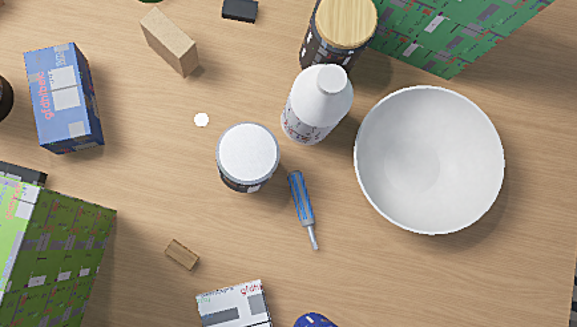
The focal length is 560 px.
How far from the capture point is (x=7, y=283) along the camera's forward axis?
407 millimetres

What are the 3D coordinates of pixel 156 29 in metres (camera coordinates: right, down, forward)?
(-0.163, -0.165, 0.670)

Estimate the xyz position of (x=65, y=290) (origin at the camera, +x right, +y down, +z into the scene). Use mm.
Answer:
(-236, 134, 576)

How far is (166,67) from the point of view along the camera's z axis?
75.2cm

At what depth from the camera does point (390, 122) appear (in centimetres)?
75.4

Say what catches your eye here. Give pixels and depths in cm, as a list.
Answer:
- box [63,99]: 65.7 cm
- jar [339,29]: 62.8 cm

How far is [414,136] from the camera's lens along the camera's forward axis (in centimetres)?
76.9

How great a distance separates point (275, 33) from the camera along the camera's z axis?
77.5 centimetres

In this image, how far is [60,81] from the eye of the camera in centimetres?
66.0

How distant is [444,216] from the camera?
2.394ft

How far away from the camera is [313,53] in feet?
2.254
